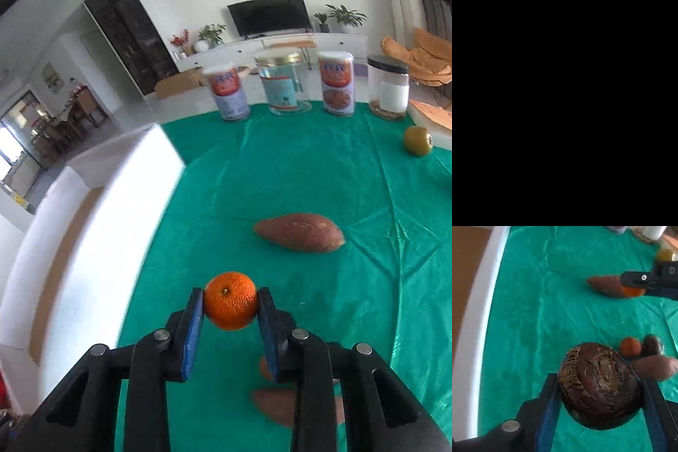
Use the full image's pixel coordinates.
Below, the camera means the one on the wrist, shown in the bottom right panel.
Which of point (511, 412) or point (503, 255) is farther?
point (503, 255)

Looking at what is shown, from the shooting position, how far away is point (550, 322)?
1.095ft

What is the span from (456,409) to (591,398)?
0.295ft

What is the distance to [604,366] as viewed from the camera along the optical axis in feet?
0.372

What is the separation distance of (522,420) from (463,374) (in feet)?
0.261

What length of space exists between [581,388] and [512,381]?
17.5cm

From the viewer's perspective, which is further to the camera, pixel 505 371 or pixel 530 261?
pixel 530 261

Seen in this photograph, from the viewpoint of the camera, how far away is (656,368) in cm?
29.7

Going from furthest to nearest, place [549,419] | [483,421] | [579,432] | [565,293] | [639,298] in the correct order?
[639,298]
[565,293]
[579,432]
[483,421]
[549,419]

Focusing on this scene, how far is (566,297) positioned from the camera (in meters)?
0.376

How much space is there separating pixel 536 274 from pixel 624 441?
11.24 inches

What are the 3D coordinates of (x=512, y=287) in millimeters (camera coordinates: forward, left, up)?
(350, 81, 76)

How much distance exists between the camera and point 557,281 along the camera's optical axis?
0.391 meters

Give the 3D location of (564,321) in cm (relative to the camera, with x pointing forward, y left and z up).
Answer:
(34.3, 0.2, 2.5)

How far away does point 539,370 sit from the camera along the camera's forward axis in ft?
0.932

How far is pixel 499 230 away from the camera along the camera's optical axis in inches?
10.08

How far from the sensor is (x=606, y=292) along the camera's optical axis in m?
0.400
